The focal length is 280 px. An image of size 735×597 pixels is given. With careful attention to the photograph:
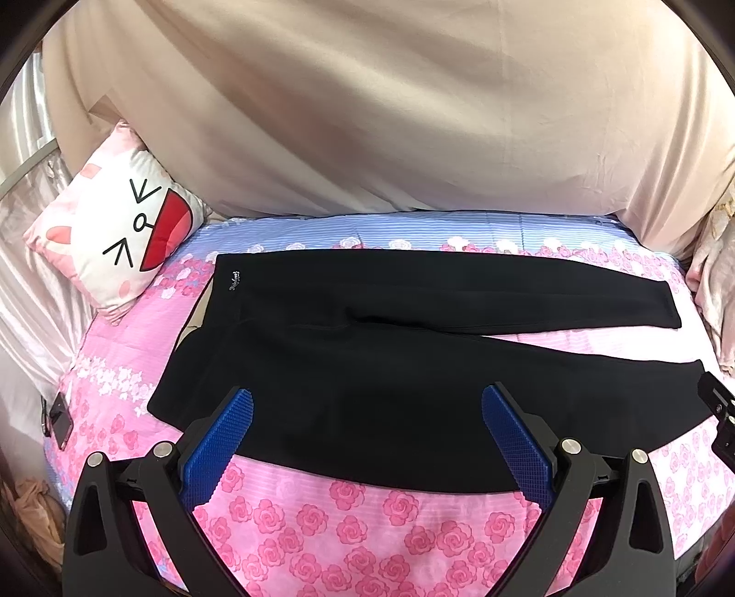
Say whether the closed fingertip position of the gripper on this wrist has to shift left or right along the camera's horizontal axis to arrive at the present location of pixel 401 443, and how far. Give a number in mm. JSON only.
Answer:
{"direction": "right", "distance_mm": 35}

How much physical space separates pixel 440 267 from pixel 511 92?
284mm

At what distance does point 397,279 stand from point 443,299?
0.075 meters

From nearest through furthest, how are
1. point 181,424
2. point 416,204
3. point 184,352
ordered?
point 181,424 < point 184,352 < point 416,204

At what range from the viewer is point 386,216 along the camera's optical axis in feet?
1.764

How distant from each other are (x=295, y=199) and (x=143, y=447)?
0.521 m

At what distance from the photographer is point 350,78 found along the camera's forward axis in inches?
10.71

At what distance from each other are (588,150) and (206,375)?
0.664m

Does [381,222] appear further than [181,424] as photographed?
Yes

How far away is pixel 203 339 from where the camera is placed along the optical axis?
15.12 inches

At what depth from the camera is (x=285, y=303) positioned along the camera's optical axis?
412mm

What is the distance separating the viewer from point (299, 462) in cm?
27.5

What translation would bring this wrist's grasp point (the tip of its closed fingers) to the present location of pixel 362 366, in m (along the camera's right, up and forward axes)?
(-0.007, -0.036, 0.204)

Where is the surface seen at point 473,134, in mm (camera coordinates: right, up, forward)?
(146, 239, 320)

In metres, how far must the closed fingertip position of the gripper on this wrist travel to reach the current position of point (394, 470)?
0.189

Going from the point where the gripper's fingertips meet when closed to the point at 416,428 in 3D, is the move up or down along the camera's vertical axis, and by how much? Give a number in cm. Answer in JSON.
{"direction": "down", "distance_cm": 9.5}

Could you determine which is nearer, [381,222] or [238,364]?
[238,364]

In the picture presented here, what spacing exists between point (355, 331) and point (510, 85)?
0.388 m

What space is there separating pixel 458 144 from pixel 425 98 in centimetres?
8.5

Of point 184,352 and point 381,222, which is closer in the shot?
point 184,352

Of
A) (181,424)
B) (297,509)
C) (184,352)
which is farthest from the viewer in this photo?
(184,352)

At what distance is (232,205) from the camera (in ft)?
1.824

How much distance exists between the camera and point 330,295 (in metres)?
0.408

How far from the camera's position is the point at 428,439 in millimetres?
276

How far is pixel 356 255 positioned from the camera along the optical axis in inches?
18.20

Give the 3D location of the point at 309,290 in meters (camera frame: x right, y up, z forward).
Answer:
(-0.088, 0.026, 0.422)

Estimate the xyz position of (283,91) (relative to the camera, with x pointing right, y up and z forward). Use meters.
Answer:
(-0.115, 0.293, 0.289)
